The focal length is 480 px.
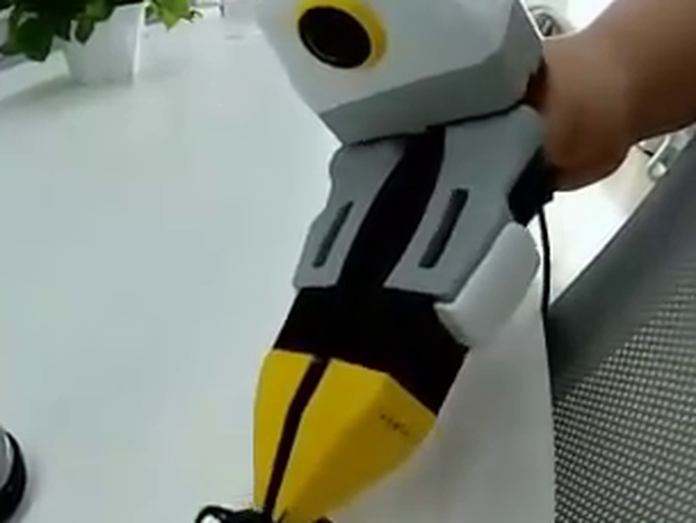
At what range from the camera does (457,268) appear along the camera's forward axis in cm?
11.3

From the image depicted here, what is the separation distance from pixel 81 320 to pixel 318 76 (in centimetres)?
15.9

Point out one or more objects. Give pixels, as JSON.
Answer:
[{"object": "black rubber ring", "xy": [224, 521]}]

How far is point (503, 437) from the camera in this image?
0.176m

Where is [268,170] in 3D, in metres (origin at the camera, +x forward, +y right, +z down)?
(0.365, -0.060, -0.071)

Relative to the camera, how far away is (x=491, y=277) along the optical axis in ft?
0.369

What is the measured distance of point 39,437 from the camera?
0.489 ft

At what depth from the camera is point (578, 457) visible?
18.1 cm

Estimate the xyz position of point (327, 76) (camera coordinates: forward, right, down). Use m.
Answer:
(0.146, -0.005, -0.059)

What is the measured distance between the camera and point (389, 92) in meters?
0.142

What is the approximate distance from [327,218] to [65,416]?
12.8cm

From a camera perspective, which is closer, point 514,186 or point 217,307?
point 514,186

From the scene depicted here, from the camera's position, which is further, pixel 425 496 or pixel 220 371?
pixel 220 371

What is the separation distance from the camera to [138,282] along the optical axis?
236 mm

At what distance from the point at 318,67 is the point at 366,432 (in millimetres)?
108

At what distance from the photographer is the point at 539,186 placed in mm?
131

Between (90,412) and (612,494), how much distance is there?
21.1 centimetres

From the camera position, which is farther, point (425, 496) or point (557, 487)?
point (557, 487)
